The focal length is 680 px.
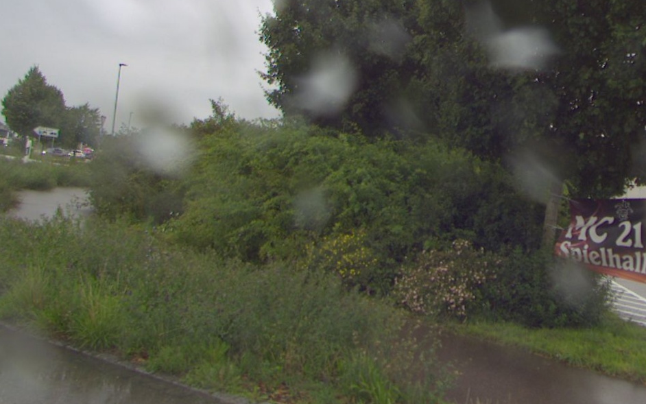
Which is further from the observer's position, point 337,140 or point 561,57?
point 337,140

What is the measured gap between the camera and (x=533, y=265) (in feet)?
27.7

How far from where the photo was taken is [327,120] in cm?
1361

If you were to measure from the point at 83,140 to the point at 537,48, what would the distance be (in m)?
78.3

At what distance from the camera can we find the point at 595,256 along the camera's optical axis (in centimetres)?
788

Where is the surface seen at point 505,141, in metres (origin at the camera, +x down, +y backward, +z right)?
(-0.73, -8.27, 2.30)

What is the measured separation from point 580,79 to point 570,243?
6.84ft

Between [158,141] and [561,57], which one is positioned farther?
[158,141]

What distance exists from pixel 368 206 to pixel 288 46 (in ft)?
13.0

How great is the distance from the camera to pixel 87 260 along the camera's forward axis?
6.75 m

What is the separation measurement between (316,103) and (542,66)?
618 centimetres

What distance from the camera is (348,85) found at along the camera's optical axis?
12.7 metres

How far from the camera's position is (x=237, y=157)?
11884 millimetres

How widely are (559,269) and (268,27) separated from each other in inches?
300

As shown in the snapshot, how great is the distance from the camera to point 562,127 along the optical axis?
7726 millimetres

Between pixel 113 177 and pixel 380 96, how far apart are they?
6.13 meters

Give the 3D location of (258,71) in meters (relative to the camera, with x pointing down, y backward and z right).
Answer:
(-2.44, -13.53, -1.21)

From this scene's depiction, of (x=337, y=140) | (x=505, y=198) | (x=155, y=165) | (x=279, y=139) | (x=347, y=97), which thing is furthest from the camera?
(x=155, y=165)

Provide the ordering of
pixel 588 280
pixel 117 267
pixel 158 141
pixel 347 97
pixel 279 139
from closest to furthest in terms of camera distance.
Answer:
1. pixel 117 267
2. pixel 588 280
3. pixel 279 139
4. pixel 347 97
5. pixel 158 141

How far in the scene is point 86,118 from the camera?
80.3 m

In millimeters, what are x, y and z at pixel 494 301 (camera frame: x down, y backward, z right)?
(1242, -8550, 2223)

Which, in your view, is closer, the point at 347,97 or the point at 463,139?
the point at 463,139

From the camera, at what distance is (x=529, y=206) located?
9354 mm
